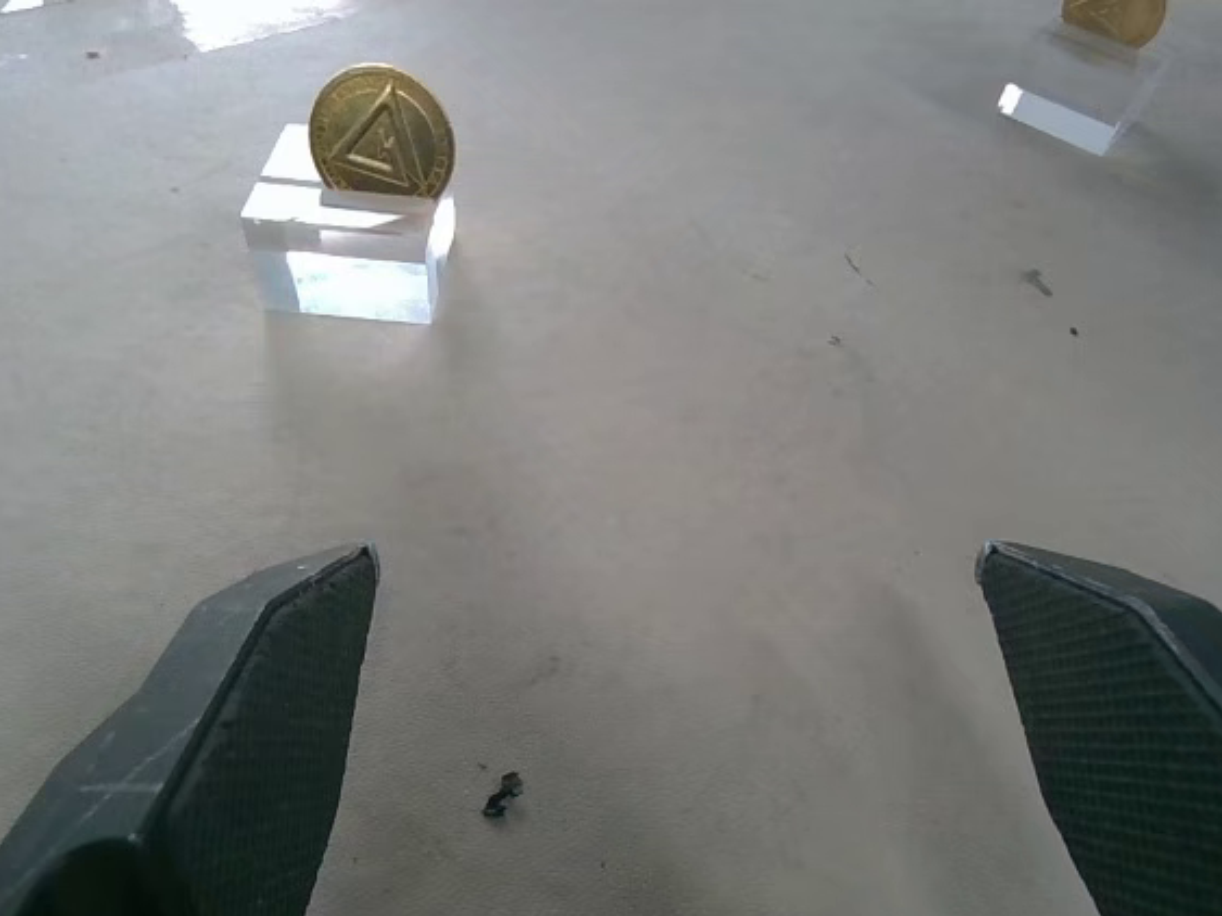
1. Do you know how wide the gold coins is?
25 millimetres
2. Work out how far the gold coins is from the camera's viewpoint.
146 millimetres
